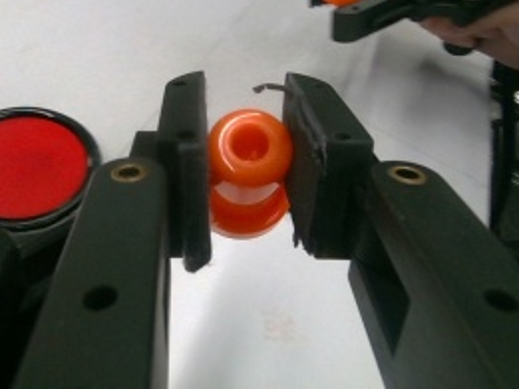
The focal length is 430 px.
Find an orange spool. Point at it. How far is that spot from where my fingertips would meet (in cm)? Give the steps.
Where the fingertips would meet: at (233, 132), depth ~ 10.8 cm
Orange spool: at (251, 149), depth ~ 10.3 cm
Ahead = object depth - fingertip depth = 10.3 - 10.8 = -0.5 cm
Right of the fingertips ~ 0.4 cm
Down from the fingertips ~ 0.4 cm
Distance = sqrt(ahead**2 + right**2 + down**2) = sqrt((-0.5)**2 + 0.4**2 + 0.4**2) = 0.8 cm
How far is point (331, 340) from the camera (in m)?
0.19
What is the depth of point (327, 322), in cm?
19.3
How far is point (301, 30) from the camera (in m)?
0.33
